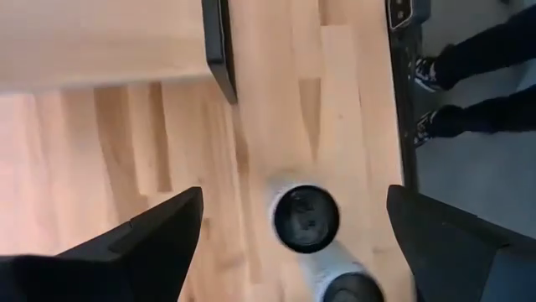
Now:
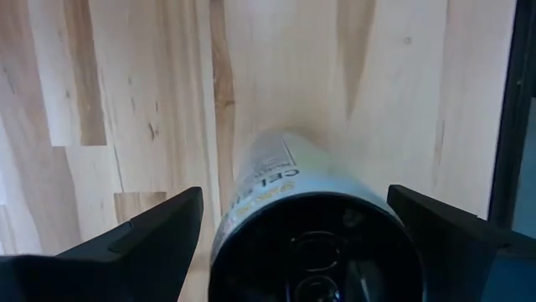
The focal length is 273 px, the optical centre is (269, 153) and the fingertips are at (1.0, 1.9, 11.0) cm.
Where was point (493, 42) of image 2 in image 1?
[387, 115]
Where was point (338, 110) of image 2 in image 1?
[308, 157]
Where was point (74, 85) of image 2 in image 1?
[154, 159]
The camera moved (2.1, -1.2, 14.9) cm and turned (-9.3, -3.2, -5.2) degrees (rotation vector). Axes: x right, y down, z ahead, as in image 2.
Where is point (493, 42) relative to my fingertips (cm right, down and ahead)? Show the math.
Same point in image 1: (387, 115)
Lens distortion: small
Without the rotation = (387, 115) rotated by (9.3, 3.2, 5.2) degrees = (415, 79)
Shift in x = 415 - 493 = -78 px
Pixels from centre = 415 - 269 = 146 px
Depth = (focal length * move right - pixels from centre * move ahead) / shift = (273 * 2.1 - 146 * 14.9) / (-78) = (573.3 - 2175.4) / (-78) = -1602.1 / (-78) = 20.5 cm
Right of the camera: about 17.1 cm
Down from the camera: about -8.5 cm
Offset = (right, down, depth) - fingertips = (17.1, -8.5, 20.5) - (1.0, 1.9, 11.0) = (16.1, -10.4, 9.5) cm
Is that point where the fingertips would close? no
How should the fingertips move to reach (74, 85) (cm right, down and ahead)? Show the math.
Same point in image 1: (154, 159)
Lens distortion: small
Without the rotation = (154, 159) rotated by (9.3, 3.2, 5.2) degrees = (172, 105)
Shift in x = 172 - 74 = 98 px
Pixels from centre = 172 - 269 = -97 px
Depth = (focal length * move right - pixels from centre * move ahead) / shift = (273 * 2.1 - (-97) * 14.9) / 98 = (573.3 - (-1445.3)) / 98 = 2018.6 / 98 = 20.6 cm
Right of the camera: about -14.9 cm
Down from the camera: about -5.2 cm
Offset = (right, down, depth) - fingertips = (-14.9, -5.2, 20.6) - (1.0, 1.9, 11.0) = (-15.9, -7.1, 9.6) cm
Is that point where the fingertips would close? no
